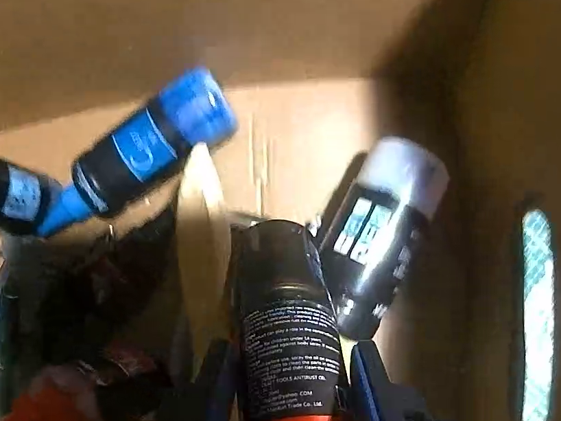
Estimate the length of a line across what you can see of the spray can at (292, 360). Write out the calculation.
True size ≈ 2.7 cm
Edges: (241, 370), (341, 351)
Size in pixels = sqrt((341 - 241)^2 + (370 - 351)^2) = 102 px
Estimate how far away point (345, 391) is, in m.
0.102
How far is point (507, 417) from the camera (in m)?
0.137
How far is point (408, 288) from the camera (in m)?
0.197
